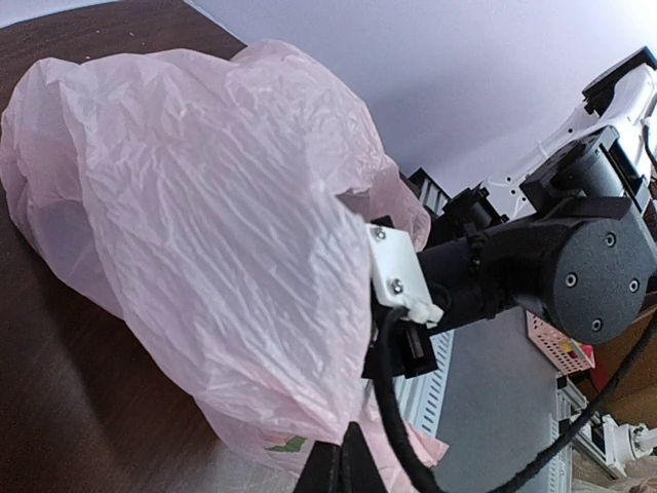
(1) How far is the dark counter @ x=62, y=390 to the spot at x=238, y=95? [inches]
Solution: 9 in
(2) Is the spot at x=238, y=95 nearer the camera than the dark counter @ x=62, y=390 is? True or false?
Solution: true
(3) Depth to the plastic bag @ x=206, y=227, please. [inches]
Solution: 3 in
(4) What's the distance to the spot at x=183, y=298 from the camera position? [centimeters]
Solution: 8 cm
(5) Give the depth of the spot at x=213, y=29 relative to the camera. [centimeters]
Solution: 56 cm
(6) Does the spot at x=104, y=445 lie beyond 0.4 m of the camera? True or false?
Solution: false
